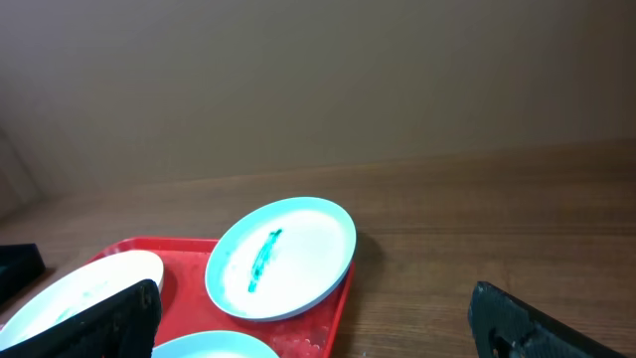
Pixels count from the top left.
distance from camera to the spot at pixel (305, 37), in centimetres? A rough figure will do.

55 cm.

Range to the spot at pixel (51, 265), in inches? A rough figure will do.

21 in.

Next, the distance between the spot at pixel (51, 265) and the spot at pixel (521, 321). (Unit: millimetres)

682 mm.

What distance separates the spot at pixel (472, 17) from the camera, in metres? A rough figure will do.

0.48 m.

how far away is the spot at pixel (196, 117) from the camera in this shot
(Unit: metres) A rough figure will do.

0.67 m.

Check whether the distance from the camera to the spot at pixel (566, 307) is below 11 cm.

No.

